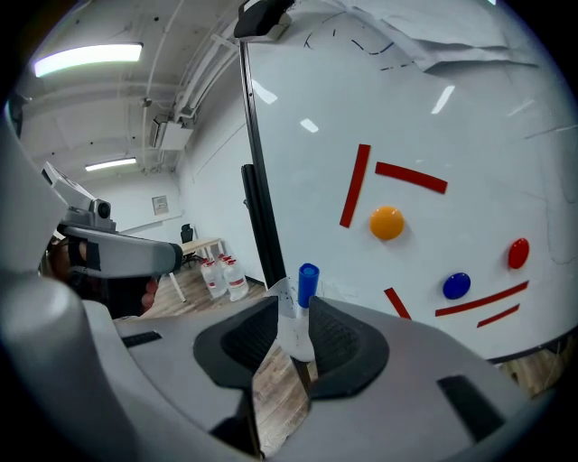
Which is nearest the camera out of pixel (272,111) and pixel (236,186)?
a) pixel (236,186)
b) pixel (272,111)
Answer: b) pixel (272,111)
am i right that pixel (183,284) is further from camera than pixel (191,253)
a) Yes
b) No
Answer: b) No
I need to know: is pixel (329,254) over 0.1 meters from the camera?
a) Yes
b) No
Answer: a) Yes
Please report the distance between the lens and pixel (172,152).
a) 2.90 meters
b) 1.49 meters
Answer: a) 2.90 meters
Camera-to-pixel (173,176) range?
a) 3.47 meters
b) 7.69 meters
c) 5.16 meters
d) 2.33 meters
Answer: a) 3.47 meters
